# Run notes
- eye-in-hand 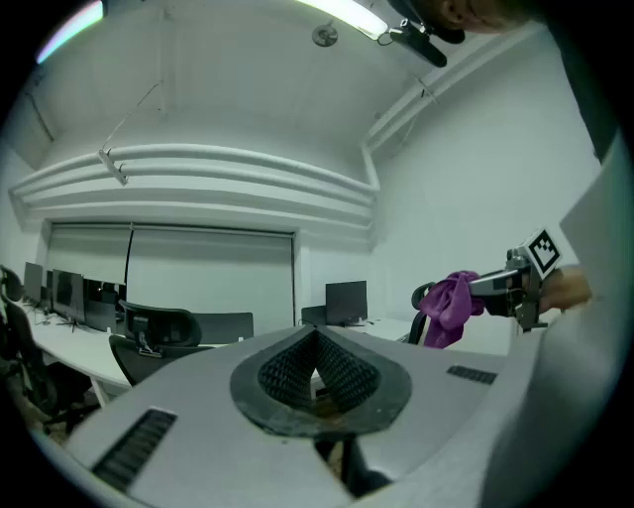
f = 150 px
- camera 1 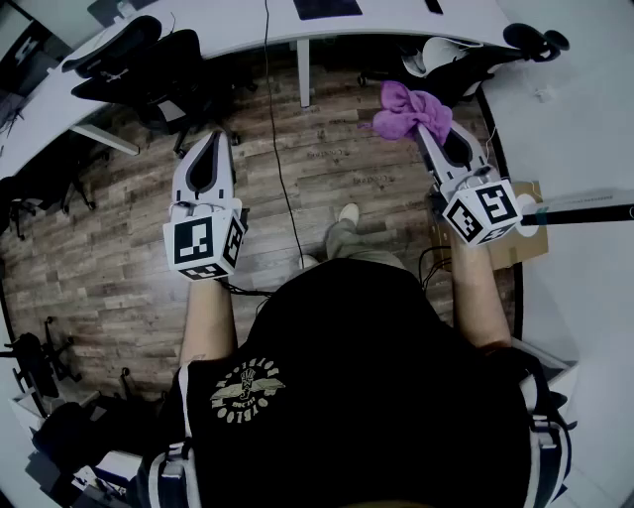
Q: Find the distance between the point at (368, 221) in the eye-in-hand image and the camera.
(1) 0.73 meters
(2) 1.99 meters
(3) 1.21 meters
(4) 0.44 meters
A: (2)
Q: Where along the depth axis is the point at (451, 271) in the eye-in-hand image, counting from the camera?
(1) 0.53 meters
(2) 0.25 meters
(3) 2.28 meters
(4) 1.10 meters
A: (4)
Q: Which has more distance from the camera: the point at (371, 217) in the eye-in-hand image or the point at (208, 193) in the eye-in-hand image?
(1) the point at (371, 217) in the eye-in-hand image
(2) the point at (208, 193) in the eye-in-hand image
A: (1)
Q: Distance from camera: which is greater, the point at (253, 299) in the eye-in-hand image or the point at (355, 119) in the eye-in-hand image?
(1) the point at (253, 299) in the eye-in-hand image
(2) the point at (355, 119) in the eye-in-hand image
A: (2)
